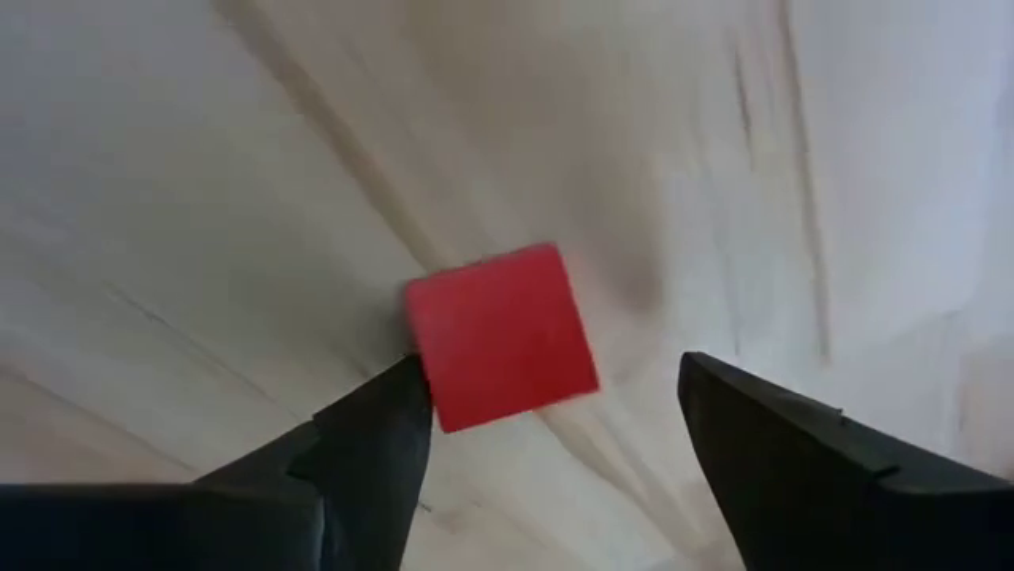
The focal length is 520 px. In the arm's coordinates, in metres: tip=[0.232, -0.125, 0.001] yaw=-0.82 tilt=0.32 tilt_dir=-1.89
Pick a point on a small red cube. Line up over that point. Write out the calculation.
Small red cube: pixel (503, 335)
Going straight down, the gripper lands at: (565, 375)
Gap right in the image ≈ -0.013 m
Gap up in the image ≈ 0.014 m
Image right, in the arm's axes = (cos(yaw), sin(yaw)) = (cos(-0.82), sin(-0.82)) = (0.682, -0.731)
Image up, in the arm's axes = (-sin(yaw), cos(yaw)) = (0.731, 0.682)
Move = gap right * image right + gap up * image up = -0.013 * (0.682, -0.731) + 0.014 * (0.731, 0.682) = (0.001, 0.019) m
Goal = tip + move = (0.232, -0.125) + (0.001, 0.019) = (0.233, -0.106) m
Length of the move = sqrt(0.001^2 + 0.019^2) = 0.019 m
Lined up before moving (within 0.02 m)? 0.019 < 0.02, so yes
